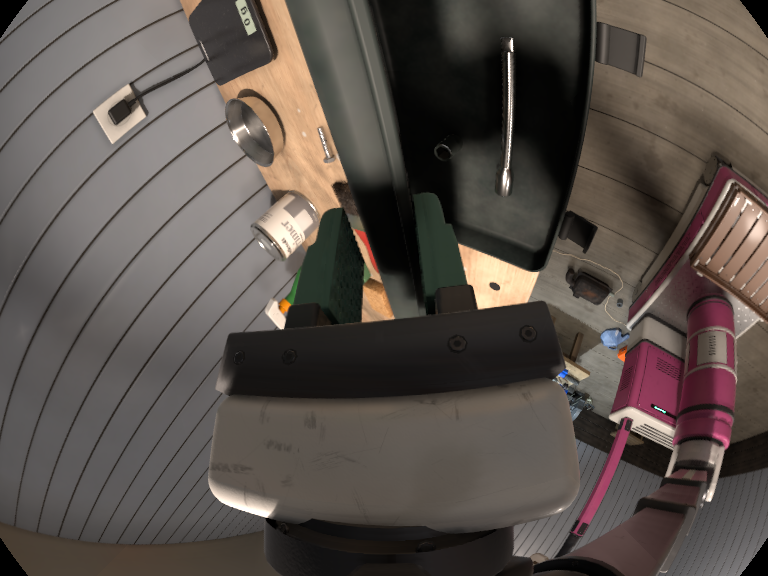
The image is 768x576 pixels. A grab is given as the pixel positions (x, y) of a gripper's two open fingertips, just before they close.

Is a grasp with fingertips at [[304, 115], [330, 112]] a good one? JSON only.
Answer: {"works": false, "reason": "misses"}

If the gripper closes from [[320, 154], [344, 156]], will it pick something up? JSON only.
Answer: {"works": true}

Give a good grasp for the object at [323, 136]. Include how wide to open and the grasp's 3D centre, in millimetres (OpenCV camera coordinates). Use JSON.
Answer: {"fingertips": [[317, 149], [342, 151]], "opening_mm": 60, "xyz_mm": [-81, -205, 369]}

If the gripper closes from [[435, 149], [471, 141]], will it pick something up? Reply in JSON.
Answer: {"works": true}

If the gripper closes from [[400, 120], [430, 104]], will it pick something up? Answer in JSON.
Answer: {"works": false, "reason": "misses"}

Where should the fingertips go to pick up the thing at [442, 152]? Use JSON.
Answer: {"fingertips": [[439, 129], [466, 158]]}

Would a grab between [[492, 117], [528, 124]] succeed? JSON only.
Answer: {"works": true}

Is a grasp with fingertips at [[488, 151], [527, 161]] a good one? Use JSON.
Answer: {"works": true}

